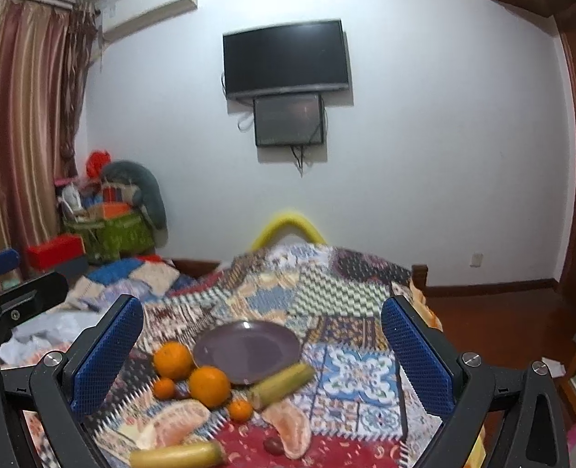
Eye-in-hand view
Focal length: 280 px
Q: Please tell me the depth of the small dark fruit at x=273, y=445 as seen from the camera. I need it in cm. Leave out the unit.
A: 27.5
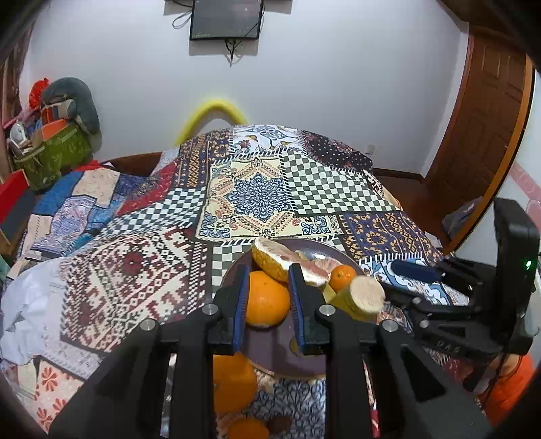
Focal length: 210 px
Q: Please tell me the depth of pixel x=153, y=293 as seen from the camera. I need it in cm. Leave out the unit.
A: 20.9
